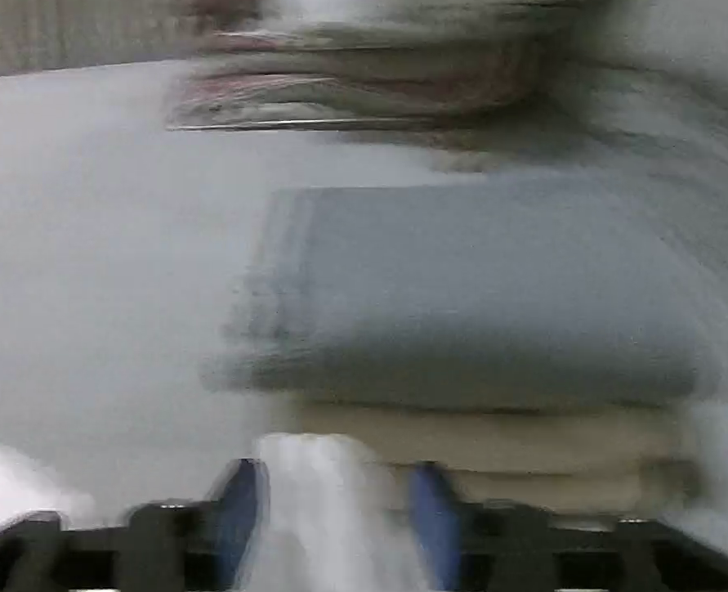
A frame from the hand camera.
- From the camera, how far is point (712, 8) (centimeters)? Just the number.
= 43.7
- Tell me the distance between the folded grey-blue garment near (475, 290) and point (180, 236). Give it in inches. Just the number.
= 12.3
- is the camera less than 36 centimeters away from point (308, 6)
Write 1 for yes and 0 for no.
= 0
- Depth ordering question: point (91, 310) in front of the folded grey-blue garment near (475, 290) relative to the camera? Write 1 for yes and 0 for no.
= 0
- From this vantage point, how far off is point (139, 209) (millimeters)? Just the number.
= 522
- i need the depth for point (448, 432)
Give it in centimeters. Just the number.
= 22.8
